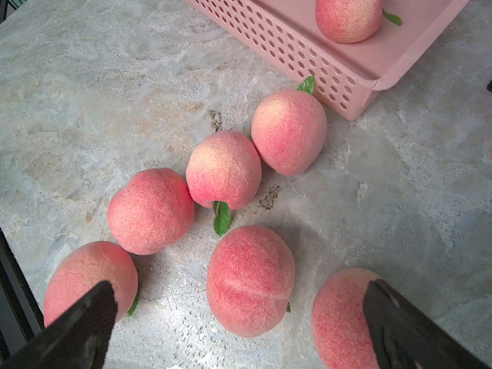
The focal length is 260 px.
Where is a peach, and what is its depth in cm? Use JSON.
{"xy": [249, 278], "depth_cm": 19.1}
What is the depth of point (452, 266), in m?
0.224
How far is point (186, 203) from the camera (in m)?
0.249
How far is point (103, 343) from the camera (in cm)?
9.0
